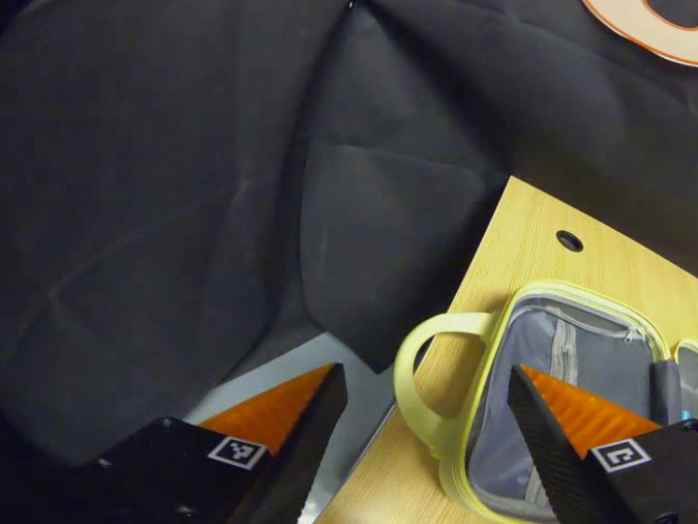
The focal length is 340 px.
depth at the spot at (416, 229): 703 mm.
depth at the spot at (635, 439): 52 mm.
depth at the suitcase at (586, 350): 271 mm.
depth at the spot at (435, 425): 209 mm.
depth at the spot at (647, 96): 290 mm.
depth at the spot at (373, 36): 464 mm.
